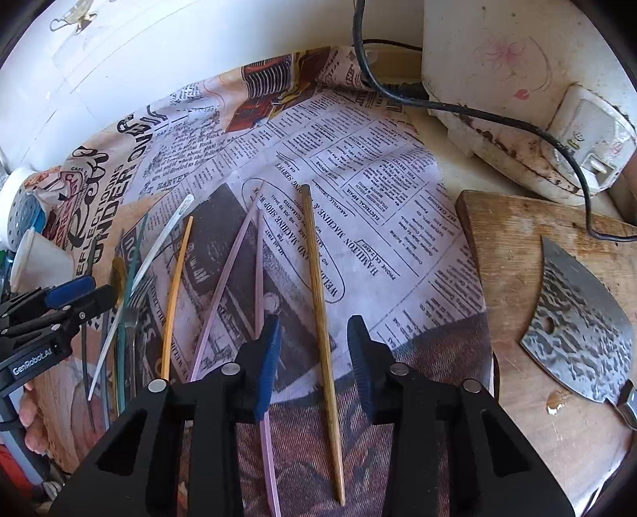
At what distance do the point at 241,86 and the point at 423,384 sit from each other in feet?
1.16

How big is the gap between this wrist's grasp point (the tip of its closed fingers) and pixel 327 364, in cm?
2.4

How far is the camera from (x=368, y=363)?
0.271 ft

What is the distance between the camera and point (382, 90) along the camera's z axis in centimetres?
12.5

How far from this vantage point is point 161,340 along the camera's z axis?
159mm

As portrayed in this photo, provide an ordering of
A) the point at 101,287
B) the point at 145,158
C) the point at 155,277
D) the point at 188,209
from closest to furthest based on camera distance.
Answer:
the point at 101,287, the point at 155,277, the point at 188,209, the point at 145,158

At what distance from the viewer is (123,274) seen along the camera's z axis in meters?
0.18

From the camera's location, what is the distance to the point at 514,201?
0.14m

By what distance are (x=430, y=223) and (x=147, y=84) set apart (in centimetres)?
40.7

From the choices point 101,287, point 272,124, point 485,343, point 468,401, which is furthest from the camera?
point 272,124

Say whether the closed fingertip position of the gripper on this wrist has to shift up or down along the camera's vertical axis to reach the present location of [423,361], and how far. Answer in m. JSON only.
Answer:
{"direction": "down", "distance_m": 0.021}

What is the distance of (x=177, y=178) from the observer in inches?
9.06

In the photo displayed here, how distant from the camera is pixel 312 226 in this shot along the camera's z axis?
17.1cm

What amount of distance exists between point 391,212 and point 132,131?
1.328 feet

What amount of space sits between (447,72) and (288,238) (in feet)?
0.62

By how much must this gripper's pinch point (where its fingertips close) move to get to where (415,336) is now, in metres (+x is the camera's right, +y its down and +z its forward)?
(0.061, 0.008, 0.005)

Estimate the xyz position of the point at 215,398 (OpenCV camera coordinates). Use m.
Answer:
(-0.029, 0.041, 0.062)

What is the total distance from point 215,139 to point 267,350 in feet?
0.83

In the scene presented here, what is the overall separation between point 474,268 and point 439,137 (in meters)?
0.14

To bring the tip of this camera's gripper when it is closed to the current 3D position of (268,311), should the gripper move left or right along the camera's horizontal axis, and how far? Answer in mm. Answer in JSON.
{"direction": "left", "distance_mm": 29}

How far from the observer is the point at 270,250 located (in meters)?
0.17

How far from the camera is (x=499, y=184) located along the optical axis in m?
0.16

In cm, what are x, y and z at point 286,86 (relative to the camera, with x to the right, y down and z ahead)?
(-3.3, -23.6, 26.7)

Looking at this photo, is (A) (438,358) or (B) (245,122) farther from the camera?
(B) (245,122)

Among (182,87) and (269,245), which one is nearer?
(269,245)

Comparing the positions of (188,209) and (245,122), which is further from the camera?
(245,122)

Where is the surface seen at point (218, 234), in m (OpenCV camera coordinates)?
(-0.074, -0.023, 0.186)
